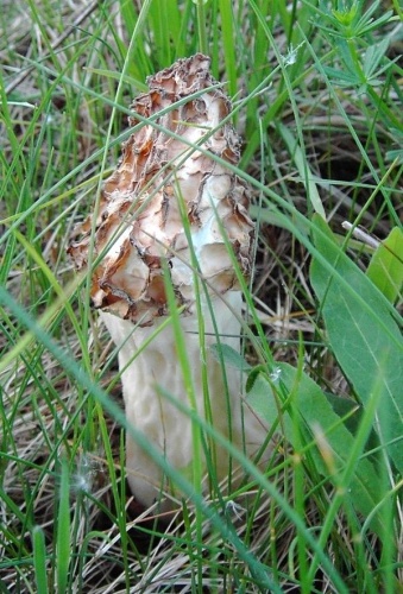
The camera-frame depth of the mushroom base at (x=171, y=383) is 38 centimeters.
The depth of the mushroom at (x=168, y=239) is 36 centimeters.
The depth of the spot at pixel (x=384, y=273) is 37 centimeters.
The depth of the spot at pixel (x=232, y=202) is 37 centimeters.
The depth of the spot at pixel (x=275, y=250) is 48 centimeters.
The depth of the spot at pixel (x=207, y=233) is 36 centimeters.
